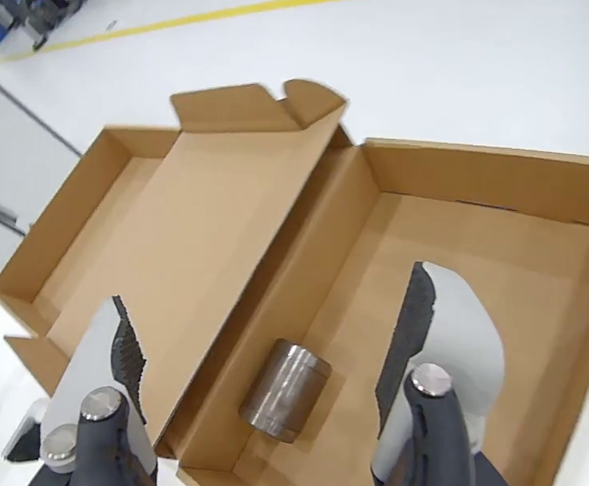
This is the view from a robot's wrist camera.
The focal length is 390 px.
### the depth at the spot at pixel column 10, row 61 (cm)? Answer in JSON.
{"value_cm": 508.7}

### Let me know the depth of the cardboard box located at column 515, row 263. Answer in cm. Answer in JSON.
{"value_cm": 29.6}

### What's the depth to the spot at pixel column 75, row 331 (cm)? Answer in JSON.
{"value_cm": 39.5}

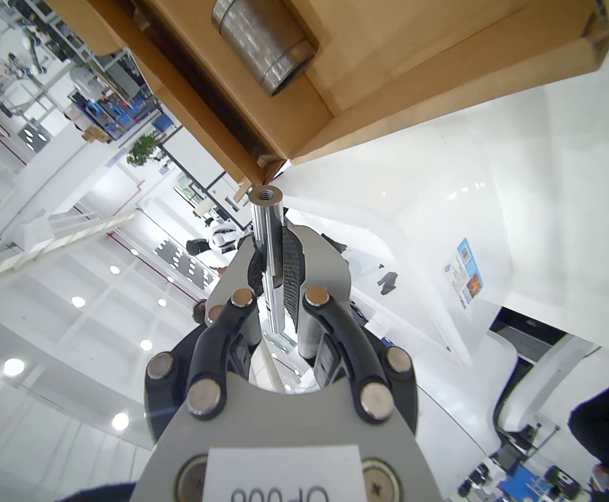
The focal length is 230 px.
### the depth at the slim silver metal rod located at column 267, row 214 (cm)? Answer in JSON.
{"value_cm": 10.7}

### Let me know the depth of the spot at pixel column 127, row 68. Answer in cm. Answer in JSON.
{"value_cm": 410.2}

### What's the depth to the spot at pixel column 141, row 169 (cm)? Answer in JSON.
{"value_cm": 569.1}

